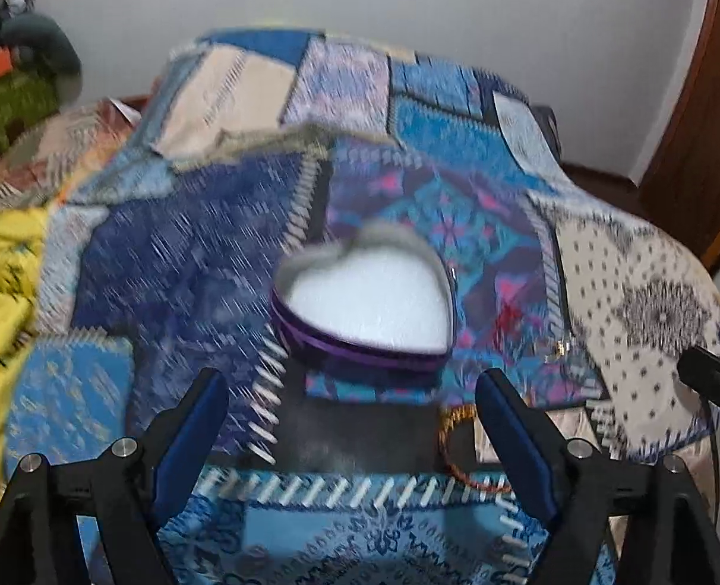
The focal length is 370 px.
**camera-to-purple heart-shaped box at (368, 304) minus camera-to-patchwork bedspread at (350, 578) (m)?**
0.074 metres.

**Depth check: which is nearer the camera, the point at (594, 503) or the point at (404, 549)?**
The point at (594, 503).

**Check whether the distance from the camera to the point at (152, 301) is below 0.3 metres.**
Yes.

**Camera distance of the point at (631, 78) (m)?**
1.245 metres.

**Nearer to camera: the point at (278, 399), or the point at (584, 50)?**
The point at (278, 399).

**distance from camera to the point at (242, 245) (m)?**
0.232 metres.

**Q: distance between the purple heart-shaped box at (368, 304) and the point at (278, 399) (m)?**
0.067 metres.

